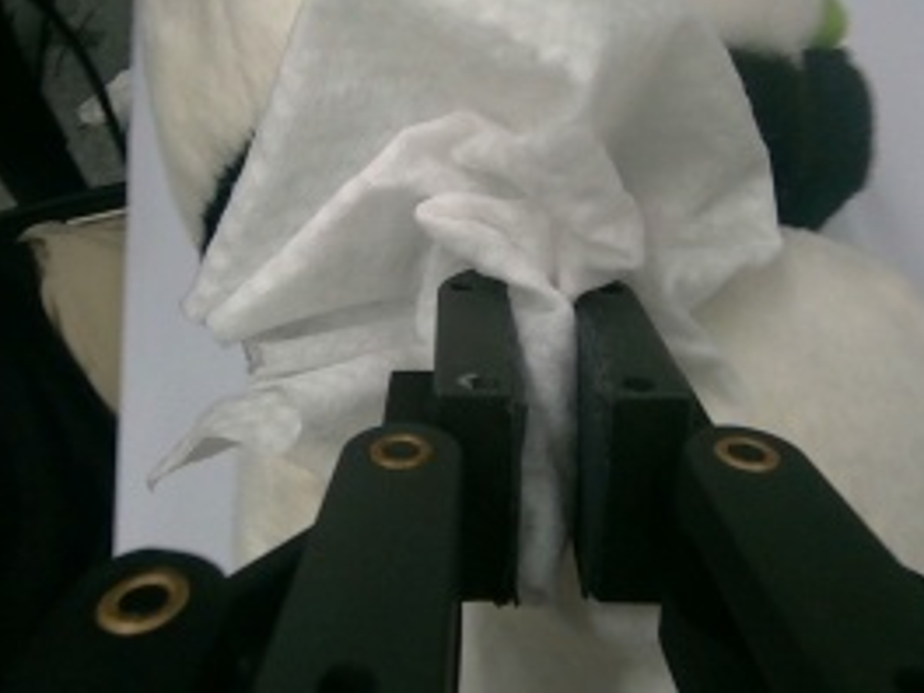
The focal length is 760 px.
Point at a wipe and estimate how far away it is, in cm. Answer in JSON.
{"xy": [505, 134], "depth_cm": 9.8}
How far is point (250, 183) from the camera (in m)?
0.11
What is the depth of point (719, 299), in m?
0.13
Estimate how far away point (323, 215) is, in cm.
10.5
